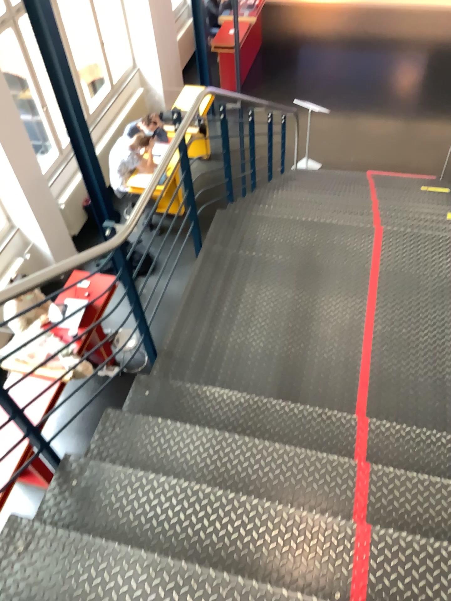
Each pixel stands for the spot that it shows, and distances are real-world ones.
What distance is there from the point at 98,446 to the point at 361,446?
3.50ft

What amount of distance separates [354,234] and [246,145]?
141 cm

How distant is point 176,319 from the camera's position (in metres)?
3.00

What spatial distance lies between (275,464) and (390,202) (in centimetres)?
294

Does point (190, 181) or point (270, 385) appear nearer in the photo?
point (270, 385)

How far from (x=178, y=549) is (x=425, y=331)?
181cm

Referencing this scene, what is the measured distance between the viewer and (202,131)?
346 cm

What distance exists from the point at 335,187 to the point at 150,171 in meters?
2.47

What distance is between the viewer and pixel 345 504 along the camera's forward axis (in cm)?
189

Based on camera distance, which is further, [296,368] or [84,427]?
[296,368]

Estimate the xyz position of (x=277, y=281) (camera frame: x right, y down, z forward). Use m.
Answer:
(0.33, -0.08, 3.15)

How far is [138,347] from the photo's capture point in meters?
2.62

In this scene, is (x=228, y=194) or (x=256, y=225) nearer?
(x=256, y=225)

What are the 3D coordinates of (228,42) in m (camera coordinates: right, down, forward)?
(0.03, -1.98, 3.94)

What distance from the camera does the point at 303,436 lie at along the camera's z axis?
2.29 meters

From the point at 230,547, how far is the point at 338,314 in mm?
1596

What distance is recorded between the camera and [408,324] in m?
2.85

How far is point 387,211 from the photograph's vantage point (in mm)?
4016

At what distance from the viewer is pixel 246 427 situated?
90.8 inches

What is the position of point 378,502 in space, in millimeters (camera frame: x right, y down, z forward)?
(572, 775, 1870)

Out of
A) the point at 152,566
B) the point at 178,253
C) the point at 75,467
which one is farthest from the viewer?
the point at 178,253

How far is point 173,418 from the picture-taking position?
2.32 metres

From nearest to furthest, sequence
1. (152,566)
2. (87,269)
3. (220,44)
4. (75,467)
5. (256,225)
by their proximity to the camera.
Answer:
(152,566)
(75,467)
(87,269)
(256,225)
(220,44)
